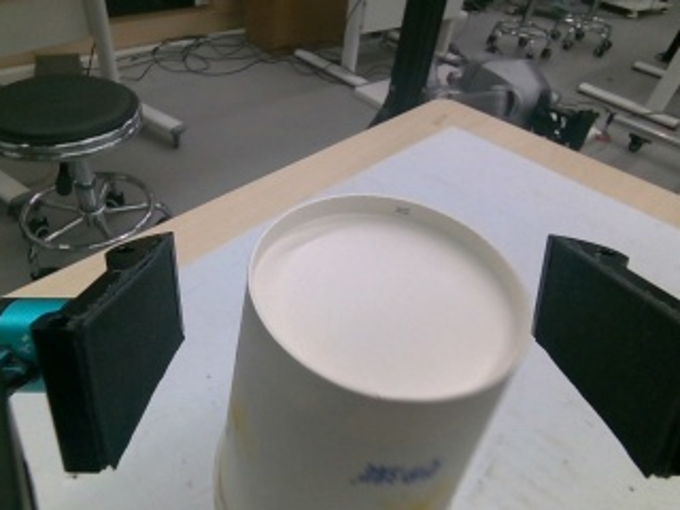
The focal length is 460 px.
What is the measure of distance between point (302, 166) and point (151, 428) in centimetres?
32.1

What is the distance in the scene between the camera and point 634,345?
3.09 inches

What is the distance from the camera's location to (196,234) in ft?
1.304

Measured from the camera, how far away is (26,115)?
0.874 m

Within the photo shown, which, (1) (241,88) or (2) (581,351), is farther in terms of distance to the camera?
(1) (241,88)

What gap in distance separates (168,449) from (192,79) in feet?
6.983

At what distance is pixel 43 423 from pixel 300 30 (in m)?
2.487

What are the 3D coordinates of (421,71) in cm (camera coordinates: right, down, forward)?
(23.4, -52.8, 133.6)

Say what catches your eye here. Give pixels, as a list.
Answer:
- top cup (377,351)

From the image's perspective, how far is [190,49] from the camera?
233.8 centimetres

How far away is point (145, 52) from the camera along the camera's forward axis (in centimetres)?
225.4

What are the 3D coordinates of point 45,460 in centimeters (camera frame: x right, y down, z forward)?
(-15.2, 10.6, 22.9)

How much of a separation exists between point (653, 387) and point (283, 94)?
85.14 inches

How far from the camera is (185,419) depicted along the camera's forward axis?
25.6 centimetres

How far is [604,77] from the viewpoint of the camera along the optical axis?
2.711 metres

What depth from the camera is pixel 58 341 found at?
2.50 inches

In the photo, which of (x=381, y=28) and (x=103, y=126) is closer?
(x=103, y=126)

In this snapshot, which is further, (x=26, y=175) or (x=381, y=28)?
(x=381, y=28)
